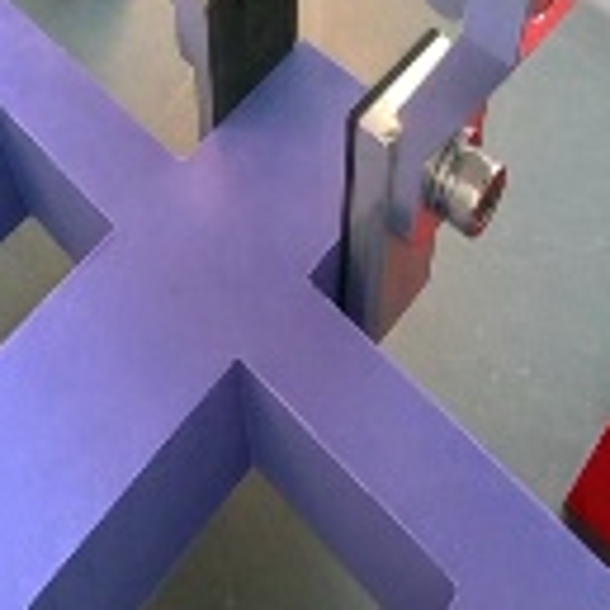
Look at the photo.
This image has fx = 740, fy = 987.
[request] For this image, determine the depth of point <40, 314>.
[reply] The camera is 0.13 meters from point <40, 314>.
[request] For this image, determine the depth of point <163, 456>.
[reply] The camera is 0.12 meters from point <163, 456>.
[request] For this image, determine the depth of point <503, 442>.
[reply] The camera is 0.20 meters from point <503, 442>.
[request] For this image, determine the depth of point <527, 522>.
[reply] The camera is 0.11 meters from point <527, 522>.
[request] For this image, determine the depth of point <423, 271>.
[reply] The camera is 0.15 meters from point <423, 271>.
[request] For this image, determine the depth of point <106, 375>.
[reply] The camera is 0.12 meters from point <106, 375>.
